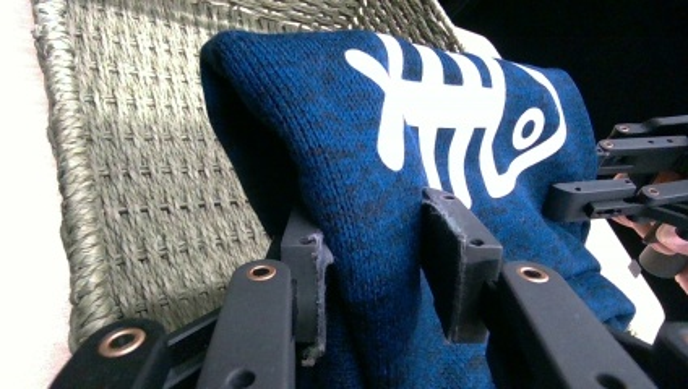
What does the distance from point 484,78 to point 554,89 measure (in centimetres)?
5.3

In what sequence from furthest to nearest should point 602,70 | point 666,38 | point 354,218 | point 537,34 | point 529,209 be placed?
point 537,34 → point 602,70 → point 666,38 → point 529,209 → point 354,218

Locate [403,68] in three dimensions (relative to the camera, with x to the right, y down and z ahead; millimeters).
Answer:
(19, -40, 111)

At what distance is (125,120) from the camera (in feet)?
0.711

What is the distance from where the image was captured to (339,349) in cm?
8.5

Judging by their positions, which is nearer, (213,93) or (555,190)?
(213,93)

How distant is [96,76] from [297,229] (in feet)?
0.706

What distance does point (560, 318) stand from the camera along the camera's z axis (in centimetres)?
5.6

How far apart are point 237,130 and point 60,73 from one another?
0.157 feet

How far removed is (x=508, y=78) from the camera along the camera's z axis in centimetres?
15.7

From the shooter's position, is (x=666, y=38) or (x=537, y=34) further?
(x=537, y=34)

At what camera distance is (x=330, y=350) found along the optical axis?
8.5 centimetres

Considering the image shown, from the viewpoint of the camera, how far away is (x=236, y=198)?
0.771ft

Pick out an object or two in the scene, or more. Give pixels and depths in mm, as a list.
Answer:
- blue knit (357,162): 82 mm

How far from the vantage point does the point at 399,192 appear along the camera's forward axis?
8.8 centimetres

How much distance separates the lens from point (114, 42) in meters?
0.237

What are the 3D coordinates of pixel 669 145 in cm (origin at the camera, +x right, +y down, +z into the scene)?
(18.8, -2.8, 20.1)

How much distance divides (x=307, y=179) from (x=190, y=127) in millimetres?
191
